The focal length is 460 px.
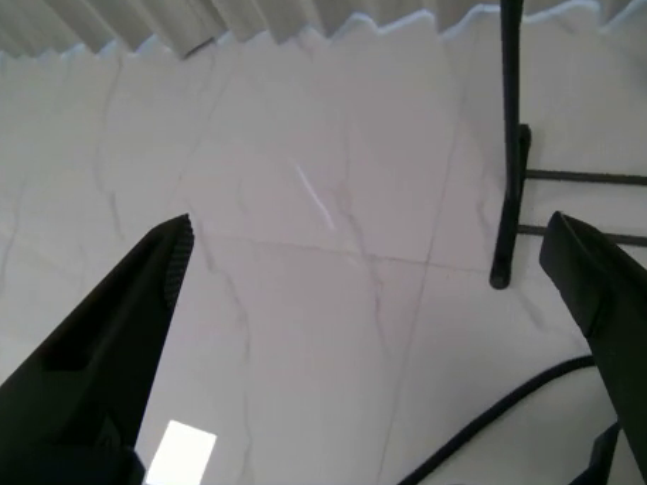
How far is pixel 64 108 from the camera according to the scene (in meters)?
1.767

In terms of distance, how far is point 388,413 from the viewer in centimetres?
93.2

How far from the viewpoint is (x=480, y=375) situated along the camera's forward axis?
904 millimetres

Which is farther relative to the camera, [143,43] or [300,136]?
[143,43]

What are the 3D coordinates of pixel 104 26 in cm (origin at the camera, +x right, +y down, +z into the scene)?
(-84.0, -83.1, 175.9)

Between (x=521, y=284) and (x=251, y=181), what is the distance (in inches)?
30.04

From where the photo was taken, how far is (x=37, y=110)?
1814mm

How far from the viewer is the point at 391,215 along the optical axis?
112.1 cm

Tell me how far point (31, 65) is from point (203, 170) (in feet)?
3.902

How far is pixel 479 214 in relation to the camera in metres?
1.050

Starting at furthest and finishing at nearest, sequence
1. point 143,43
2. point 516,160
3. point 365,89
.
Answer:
1. point 143,43
2. point 365,89
3. point 516,160

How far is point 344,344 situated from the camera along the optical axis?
1022 millimetres

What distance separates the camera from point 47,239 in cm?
147.8

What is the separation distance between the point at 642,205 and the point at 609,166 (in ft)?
0.375

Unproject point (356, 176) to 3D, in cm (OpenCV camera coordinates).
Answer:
(8.6, -17.4, 120.5)

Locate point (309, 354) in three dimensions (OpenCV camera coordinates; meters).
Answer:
(-0.031, 0.252, 1.039)

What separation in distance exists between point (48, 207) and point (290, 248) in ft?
3.032

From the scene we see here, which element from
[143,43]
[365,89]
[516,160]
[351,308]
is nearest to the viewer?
[516,160]

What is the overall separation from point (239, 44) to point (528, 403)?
1410 mm

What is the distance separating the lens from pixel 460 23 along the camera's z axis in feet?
4.285

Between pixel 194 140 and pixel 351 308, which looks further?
pixel 194 140

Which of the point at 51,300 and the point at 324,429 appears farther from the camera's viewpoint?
the point at 51,300

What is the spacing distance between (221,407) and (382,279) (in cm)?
47.2
